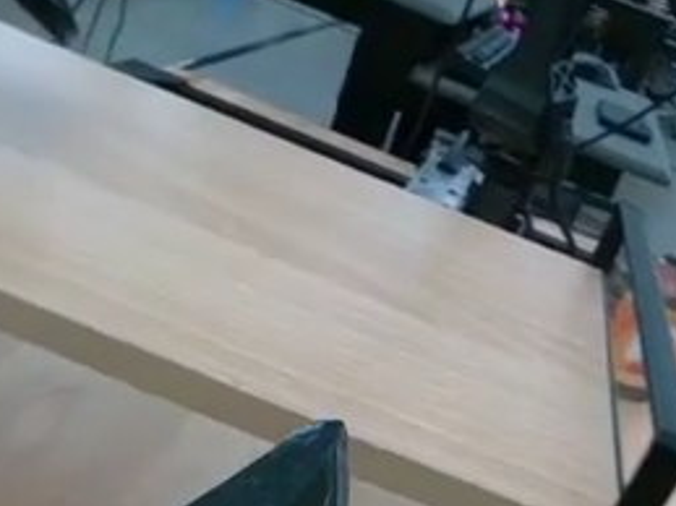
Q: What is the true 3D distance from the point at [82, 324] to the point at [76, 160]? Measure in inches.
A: I get 4.0 inches.
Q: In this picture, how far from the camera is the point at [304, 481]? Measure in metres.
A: I'd estimate 0.085 metres.
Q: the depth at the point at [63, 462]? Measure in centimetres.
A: Somewhere near 38.2 centimetres.
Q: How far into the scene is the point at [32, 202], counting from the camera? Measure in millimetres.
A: 267 millimetres from the camera.
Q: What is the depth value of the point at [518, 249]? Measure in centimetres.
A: I'd say 36.4 centimetres.
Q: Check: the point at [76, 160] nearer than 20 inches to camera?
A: Yep.
